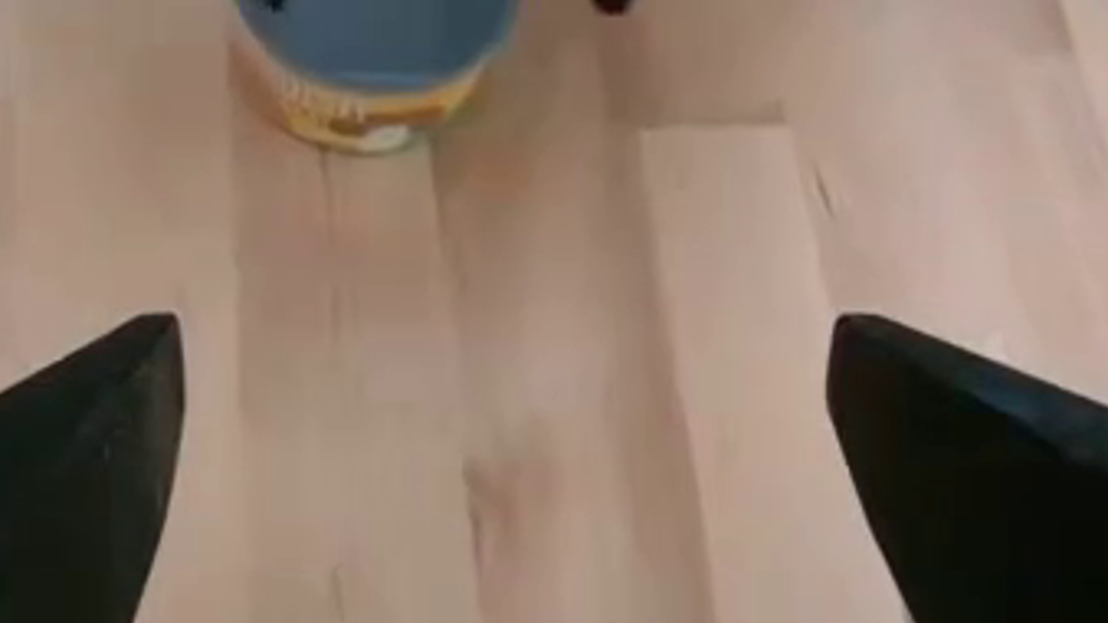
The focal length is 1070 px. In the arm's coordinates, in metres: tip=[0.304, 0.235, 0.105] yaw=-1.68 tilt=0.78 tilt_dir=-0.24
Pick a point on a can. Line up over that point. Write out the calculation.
Can: at (358, 60)
Going straight down, the gripper lands at: (395, 494)
Gap right in the picture: about -0.012 m
Gap up in the picture: about 0.084 m
Picture right, in the arm's axes = (cos(yaw), sin(yaw)) = (cos(-1.68), sin(-1.68)) = (-0.109, -0.994)
Picture up, in the arm's axes = (-sin(yaw), cos(yaw)) = (0.994, -0.109)
Move = gap right * picture right + gap up * picture up = -0.012 * (-0.109, -0.994) + 0.084 * (0.994, -0.109) = (0.085, 0.003) m
Target = tip + move = (0.304, 0.235) + (0.085, 0.003) = (0.389, 0.238) m
Distance to move = sqrt(0.085^2 + 0.003^2) = 0.085 m
Already lined up (within 0.02 m)? 0.085 >= 0.02, so no
